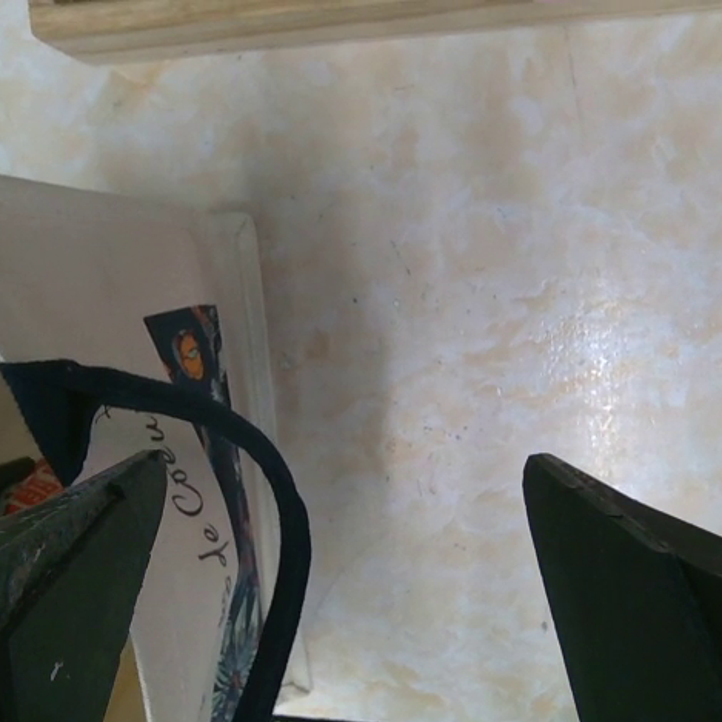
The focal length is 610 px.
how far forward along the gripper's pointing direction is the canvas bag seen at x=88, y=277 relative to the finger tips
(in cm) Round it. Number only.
10
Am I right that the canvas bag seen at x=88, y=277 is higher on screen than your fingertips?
yes
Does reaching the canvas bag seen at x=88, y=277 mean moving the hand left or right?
left
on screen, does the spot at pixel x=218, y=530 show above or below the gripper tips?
below
